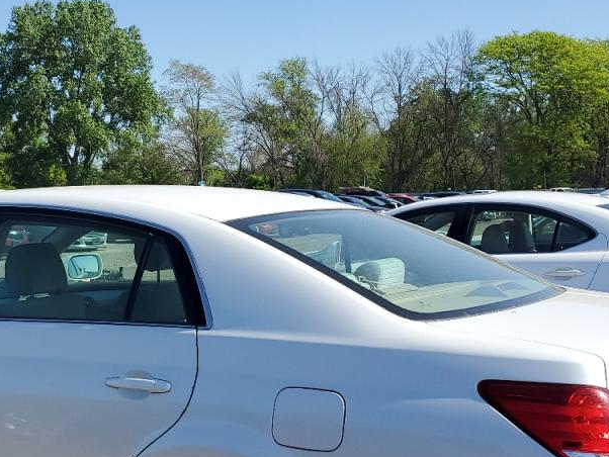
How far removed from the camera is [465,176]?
6805 centimetres

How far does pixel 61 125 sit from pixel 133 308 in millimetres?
69421

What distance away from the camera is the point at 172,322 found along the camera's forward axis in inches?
118

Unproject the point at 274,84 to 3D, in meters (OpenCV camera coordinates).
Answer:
(-2.18, -10.13, 66.05)

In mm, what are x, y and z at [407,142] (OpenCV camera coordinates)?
(6993, -5990, 66321)

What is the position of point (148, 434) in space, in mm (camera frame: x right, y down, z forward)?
(-482, 635, 2827)

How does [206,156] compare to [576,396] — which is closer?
[576,396]

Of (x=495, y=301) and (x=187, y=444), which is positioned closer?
(x=187, y=444)

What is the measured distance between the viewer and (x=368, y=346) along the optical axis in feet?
8.77

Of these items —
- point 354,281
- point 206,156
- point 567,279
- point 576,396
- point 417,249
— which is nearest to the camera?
point 576,396

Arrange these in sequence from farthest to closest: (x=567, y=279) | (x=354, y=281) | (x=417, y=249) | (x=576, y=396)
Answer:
(x=567, y=279) > (x=417, y=249) > (x=354, y=281) > (x=576, y=396)

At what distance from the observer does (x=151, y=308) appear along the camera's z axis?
305 cm

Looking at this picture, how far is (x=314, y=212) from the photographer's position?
3.61 meters

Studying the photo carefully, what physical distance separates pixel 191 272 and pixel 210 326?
230 mm

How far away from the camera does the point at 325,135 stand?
218ft

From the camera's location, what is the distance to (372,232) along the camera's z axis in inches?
143

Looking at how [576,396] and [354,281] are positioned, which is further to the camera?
[354,281]

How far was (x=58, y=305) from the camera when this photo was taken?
3.29 meters

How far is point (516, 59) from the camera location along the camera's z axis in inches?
2719

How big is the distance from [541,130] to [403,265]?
6730cm

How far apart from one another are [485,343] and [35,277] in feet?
5.74

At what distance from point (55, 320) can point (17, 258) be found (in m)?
0.44

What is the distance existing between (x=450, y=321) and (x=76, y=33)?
7061 centimetres
